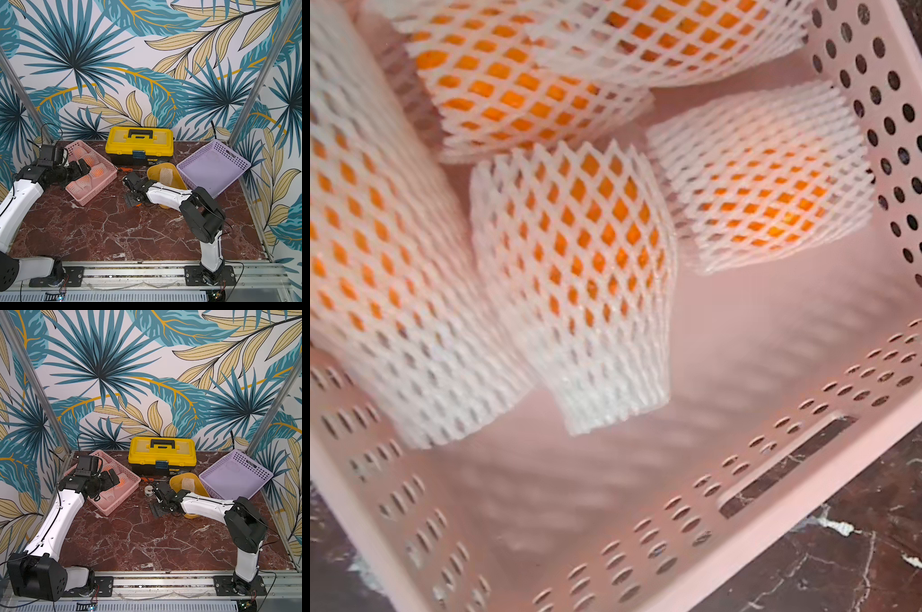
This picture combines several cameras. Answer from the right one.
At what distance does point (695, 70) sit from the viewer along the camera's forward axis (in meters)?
0.259

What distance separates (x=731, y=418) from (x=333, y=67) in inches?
7.60

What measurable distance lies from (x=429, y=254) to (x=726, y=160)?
11.3cm

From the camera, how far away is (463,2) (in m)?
0.245

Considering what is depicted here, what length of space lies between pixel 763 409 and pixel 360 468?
0.533ft

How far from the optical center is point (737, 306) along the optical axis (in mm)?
299

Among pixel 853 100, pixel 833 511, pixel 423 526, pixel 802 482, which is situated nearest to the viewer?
pixel 802 482

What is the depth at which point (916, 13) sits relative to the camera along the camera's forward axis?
328mm

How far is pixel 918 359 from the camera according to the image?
0.246 metres

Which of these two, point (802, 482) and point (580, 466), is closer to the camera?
point (802, 482)

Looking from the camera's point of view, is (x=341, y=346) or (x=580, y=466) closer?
(x=341, y=346)

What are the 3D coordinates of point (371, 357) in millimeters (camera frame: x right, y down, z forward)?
(-73, 16, 235)

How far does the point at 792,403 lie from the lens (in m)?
0.286

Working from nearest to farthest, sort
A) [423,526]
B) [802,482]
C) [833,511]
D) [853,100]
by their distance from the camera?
[802,482] < [423,526] < [853,100] < [833,511]

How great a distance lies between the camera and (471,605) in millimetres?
236

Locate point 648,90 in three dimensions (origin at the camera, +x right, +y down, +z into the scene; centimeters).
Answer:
(1.6, -8.9, 28.3)

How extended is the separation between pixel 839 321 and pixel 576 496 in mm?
150

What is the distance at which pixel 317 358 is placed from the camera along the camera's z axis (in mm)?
243

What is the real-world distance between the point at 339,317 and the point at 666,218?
0.108 meters

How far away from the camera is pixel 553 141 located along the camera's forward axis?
261mm

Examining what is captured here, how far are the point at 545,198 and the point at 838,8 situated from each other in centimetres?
15.4

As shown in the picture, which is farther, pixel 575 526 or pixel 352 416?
pixel 575 526

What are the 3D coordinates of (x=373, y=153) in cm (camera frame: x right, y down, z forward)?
(-6.9, -4.4, 22.6)
